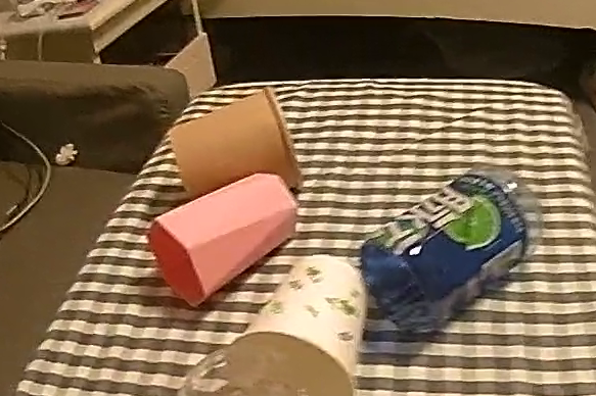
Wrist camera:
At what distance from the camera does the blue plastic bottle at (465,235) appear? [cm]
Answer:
approximately 37.5 cm
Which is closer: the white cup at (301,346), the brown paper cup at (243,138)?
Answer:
the white cup
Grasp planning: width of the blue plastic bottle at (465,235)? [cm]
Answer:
approximately 6.7 cm
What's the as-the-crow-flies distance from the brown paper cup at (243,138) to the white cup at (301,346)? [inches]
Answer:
approximately 8.0 in
